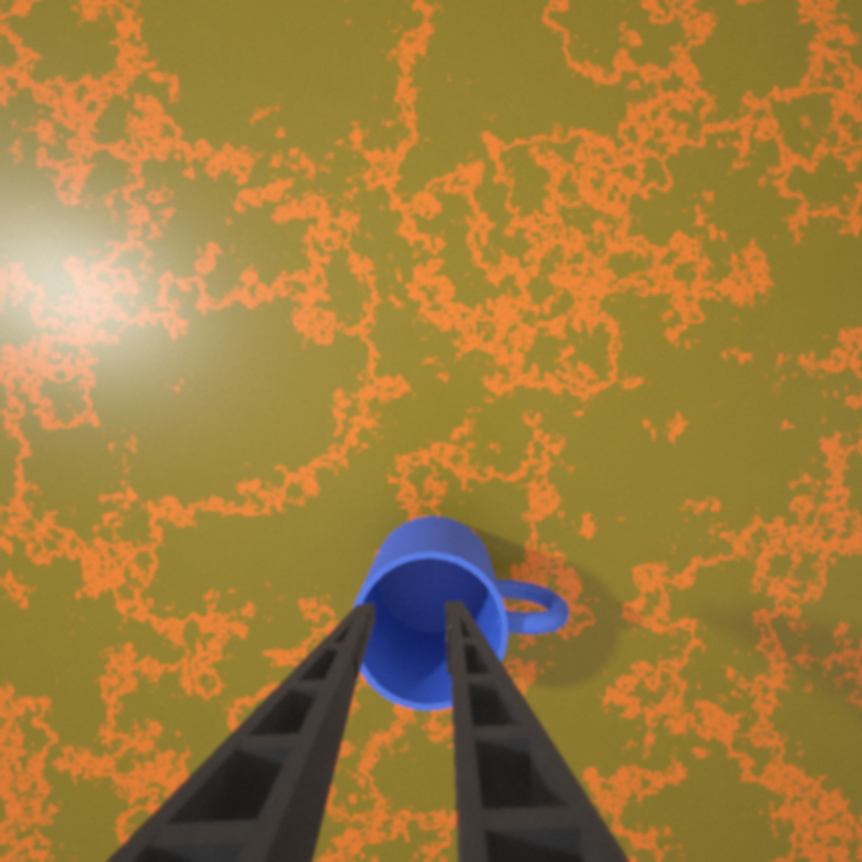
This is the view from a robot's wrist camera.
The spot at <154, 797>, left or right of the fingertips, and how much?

left: 16.7 centimeters

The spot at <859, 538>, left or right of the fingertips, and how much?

right: 27.5 centimeters

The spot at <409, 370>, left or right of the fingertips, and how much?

left: 1.1 centimeters

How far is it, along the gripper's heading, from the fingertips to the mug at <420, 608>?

~16.5 centimeters

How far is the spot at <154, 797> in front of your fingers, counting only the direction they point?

~16.6 centimeters

